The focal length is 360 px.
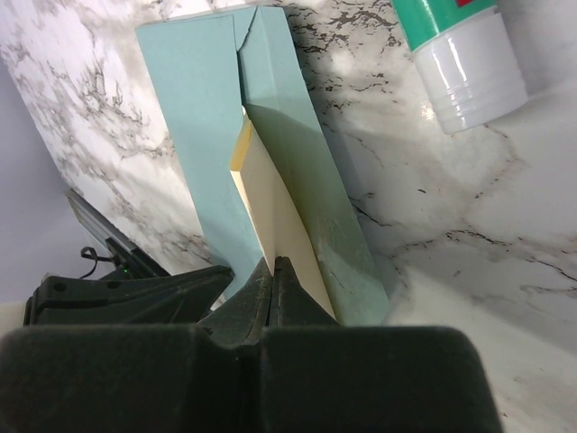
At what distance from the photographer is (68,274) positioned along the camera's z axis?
74.0 cm

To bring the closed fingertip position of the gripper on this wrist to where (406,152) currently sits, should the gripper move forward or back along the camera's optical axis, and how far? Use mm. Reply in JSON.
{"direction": "back", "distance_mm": 31}

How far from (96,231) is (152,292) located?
459 millimetres

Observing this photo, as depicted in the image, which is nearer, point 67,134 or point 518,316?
point 518,316

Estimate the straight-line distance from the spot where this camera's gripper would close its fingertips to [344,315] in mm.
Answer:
59

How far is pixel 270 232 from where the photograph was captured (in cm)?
13.4

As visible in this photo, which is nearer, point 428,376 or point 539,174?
point 428,376

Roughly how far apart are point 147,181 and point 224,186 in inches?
5.73

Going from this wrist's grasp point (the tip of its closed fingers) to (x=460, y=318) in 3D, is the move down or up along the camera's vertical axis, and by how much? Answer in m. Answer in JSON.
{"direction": "down", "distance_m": 0.019}

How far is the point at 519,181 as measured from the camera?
9.7 centimetres

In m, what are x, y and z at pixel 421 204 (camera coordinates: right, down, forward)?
(0.046, -0.005, 0.123)

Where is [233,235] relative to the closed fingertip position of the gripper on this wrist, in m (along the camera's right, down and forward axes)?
(-0.032, -0.008, 0.083)

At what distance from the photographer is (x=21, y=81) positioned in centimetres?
50.1

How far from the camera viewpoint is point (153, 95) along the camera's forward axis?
0.753ft

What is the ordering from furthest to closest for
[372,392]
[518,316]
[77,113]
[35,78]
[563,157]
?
[35,78], [77,113], [518,316], [563,157], [372,392]

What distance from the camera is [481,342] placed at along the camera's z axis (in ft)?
0.434

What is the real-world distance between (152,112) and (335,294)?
174 millimetres

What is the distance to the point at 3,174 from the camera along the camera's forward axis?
1.964 feet

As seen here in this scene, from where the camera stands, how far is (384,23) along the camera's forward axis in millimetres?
103

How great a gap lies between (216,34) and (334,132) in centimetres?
6.6

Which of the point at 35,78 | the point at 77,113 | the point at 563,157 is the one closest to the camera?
the point at 563,157

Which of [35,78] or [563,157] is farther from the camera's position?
[35,78]

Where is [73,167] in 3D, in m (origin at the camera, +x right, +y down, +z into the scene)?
(-0.321, -0.075, 0.518)

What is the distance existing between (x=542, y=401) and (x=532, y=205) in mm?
78

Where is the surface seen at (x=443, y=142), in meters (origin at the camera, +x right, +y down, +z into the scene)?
(0.046, -0.023, 0.108)

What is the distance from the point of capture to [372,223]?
0.144 m

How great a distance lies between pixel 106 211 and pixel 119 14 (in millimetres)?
345
